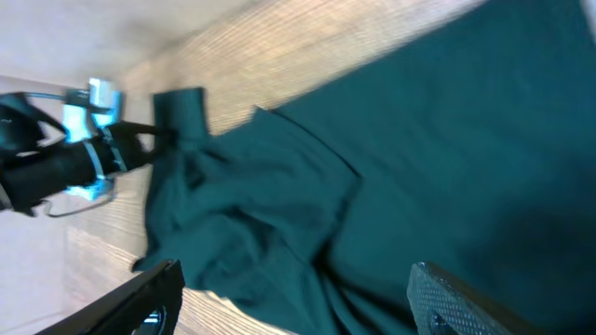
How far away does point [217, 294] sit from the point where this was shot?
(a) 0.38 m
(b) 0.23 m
(a)
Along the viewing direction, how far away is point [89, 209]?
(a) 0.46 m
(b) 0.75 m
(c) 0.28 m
(b)
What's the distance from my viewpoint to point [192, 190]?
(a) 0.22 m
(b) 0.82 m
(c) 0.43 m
(c)
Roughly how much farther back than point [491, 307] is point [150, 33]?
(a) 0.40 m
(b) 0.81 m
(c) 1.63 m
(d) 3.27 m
(a)
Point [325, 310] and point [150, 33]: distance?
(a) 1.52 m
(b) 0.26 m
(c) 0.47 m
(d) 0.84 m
(c)
